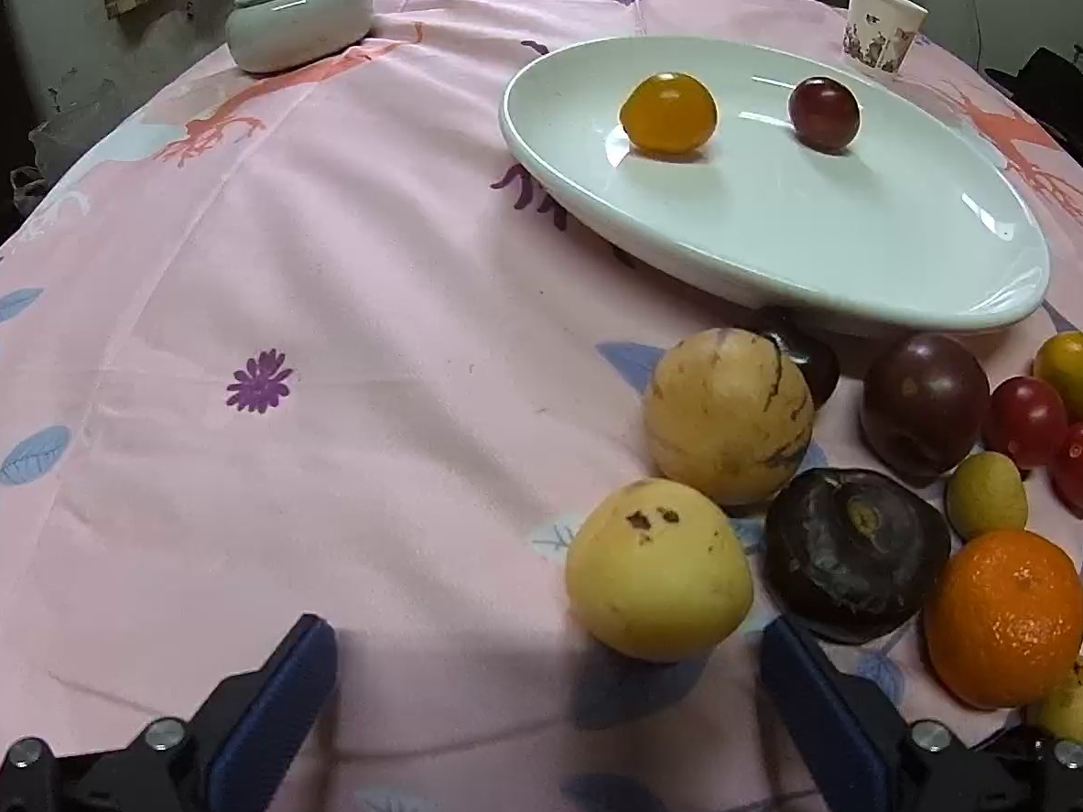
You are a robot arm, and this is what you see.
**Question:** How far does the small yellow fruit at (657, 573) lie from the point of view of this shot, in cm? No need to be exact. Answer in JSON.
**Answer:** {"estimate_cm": 10}

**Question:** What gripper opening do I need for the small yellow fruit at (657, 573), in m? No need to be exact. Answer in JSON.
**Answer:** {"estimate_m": 0.04}

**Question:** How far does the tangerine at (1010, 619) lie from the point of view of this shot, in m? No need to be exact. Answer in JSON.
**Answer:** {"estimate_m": 0.09}

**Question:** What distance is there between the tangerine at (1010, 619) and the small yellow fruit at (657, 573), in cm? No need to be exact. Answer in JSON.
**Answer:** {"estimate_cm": 8}

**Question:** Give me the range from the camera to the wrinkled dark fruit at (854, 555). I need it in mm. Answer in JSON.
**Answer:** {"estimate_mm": 108}

